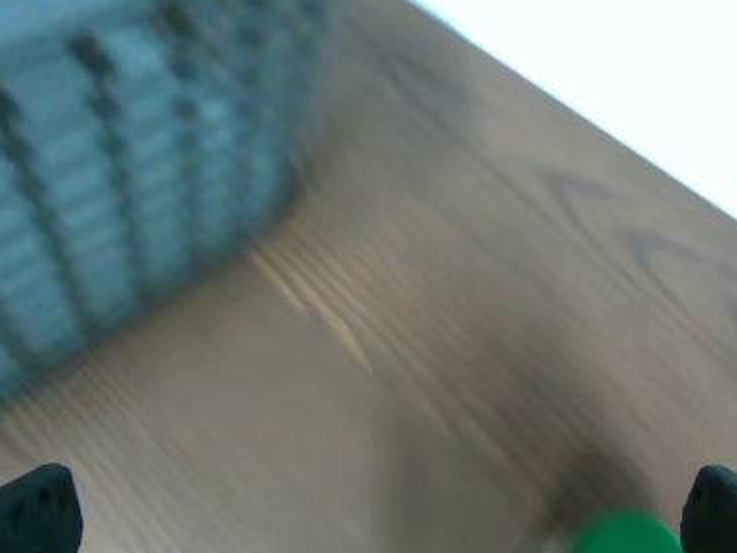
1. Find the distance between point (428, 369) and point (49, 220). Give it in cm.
About 26.4 cm.
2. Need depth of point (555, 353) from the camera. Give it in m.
Somewhere near 0.473 m.
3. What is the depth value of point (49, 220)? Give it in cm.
28.1 cm or so.
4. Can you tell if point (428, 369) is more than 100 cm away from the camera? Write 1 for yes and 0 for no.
0
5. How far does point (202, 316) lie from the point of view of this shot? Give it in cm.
Depth: 44.2 cm.
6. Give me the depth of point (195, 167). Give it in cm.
Looks like 33.0 cm.
